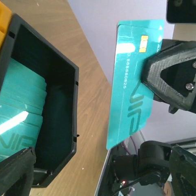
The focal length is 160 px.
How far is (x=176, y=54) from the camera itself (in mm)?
124

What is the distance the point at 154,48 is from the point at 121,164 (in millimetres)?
344

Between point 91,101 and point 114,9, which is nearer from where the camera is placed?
point 91,101

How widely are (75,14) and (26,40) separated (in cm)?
38.9

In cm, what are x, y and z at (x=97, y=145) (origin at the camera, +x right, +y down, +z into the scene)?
(-0.1, 11.9, 40.0)

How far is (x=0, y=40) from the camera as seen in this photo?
0.159 meters

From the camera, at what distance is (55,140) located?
224mm

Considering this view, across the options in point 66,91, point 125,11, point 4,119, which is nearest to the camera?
point 4,119

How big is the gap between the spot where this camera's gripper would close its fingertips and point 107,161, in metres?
0.346

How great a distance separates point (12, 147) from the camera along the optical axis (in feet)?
0.671

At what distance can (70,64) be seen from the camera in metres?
0.257

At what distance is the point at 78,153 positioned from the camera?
13.03 inches

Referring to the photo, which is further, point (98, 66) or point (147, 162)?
point (98, 66)

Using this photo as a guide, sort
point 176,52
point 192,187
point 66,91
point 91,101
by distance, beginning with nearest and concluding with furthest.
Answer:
point 192,187 < point 176,52 < point 66,91 < point 91,101

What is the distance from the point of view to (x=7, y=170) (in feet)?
0.234

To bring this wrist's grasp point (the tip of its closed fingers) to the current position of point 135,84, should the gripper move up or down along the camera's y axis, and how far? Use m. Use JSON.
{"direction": "up", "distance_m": 0.045}

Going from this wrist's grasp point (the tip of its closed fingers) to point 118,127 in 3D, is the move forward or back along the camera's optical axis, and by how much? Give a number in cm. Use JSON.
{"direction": "forward", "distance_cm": 2.1}

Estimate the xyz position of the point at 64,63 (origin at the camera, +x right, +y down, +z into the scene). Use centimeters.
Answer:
(-5.2, -5.4, 25.4)

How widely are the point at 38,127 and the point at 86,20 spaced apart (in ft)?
1.416

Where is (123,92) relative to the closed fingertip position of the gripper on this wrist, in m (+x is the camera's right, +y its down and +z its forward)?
(0.015, -0.039, 0.013)

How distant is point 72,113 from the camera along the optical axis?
0.752 feet

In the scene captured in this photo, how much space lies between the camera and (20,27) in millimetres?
192

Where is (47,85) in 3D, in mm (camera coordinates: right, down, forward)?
(-87, -21, 282)

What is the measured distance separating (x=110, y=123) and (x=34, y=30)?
0.168 meters

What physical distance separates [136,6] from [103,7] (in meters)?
0.104

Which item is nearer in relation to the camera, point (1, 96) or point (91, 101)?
point (1, 96)

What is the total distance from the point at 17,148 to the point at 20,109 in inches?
2.04
